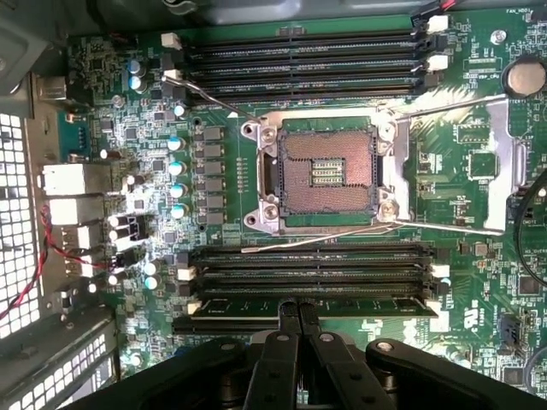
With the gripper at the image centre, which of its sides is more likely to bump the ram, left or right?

right

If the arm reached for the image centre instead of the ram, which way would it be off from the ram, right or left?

left

